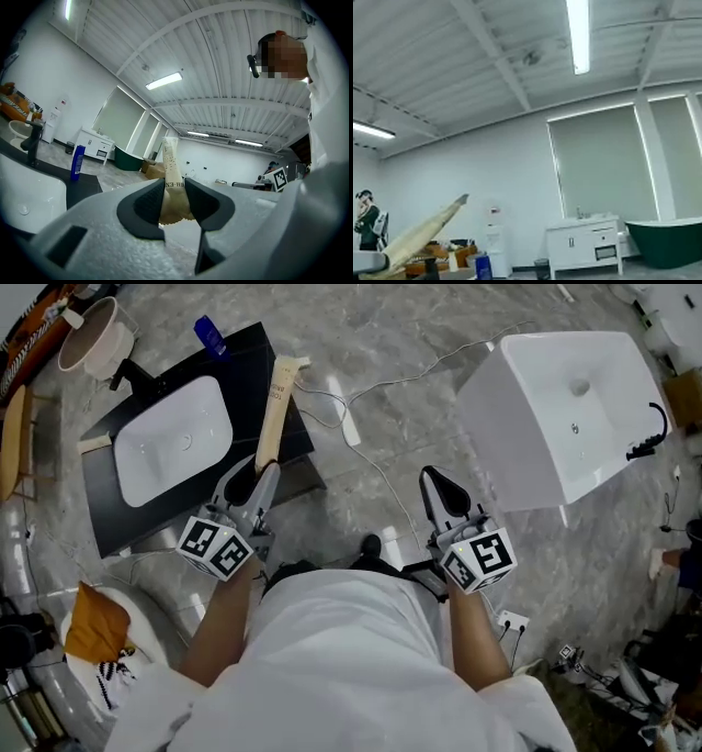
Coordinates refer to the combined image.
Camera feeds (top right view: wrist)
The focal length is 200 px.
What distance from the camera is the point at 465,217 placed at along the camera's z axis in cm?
347.3

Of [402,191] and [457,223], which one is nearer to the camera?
[457,223]

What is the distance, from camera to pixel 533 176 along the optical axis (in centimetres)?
343.0

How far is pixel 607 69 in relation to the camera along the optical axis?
3.038 meters

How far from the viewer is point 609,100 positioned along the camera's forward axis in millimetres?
3526

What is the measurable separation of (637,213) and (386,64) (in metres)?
4.056

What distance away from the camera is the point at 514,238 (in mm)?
3184

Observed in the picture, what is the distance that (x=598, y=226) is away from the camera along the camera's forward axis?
2497 mm

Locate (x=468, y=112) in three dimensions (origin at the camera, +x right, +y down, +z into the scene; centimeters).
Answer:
(-104.8, -50.6, 362.8)

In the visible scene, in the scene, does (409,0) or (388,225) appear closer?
(409,0)

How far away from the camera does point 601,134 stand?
3409 mm

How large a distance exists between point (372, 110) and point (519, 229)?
2946 millimetres

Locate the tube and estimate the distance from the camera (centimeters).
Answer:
(413, 235), 25.4 centimeters

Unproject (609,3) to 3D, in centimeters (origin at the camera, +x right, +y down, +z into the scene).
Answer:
(83.5, -142.0, 192.2)

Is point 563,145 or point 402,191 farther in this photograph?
point 402,191

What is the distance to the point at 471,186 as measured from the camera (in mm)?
3612

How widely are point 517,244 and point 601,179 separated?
1.779 m

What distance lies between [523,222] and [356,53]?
3.306 m
